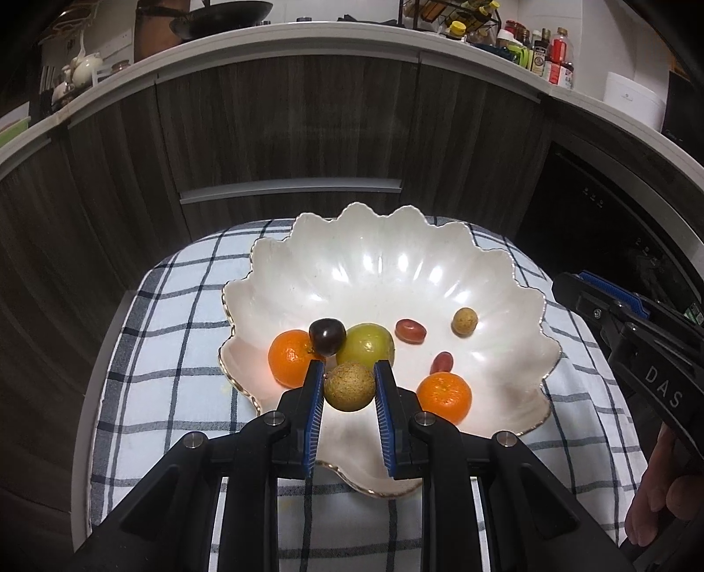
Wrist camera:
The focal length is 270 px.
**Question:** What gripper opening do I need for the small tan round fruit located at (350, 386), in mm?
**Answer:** 22

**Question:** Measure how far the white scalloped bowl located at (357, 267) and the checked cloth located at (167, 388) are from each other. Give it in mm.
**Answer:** 237

